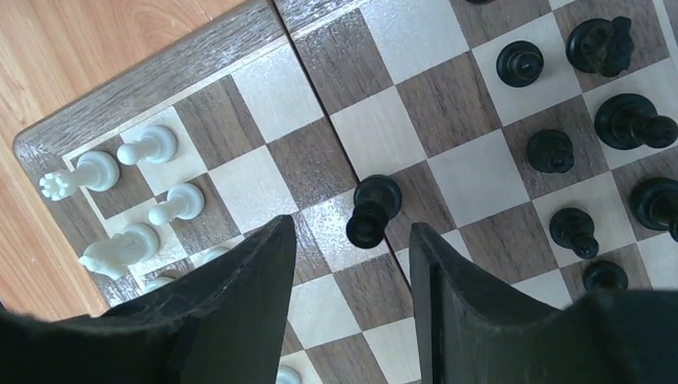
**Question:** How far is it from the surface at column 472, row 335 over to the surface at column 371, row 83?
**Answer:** 0.124m.

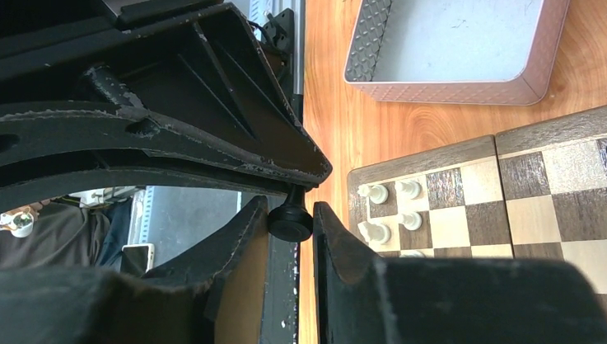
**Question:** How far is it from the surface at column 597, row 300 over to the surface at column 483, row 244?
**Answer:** 0.251m.

